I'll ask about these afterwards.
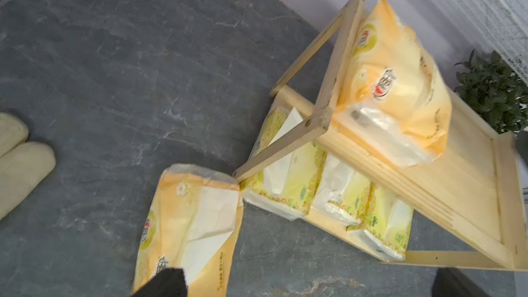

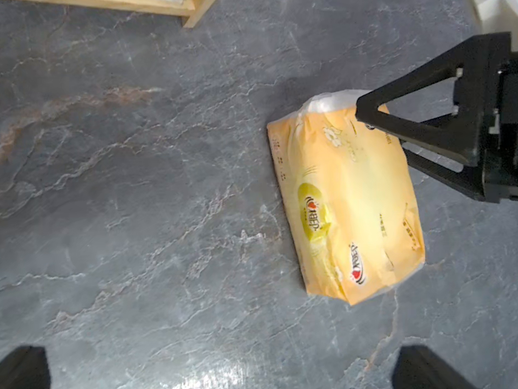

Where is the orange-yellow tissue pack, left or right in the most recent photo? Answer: Right
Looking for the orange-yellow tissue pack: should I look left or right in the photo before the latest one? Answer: Right
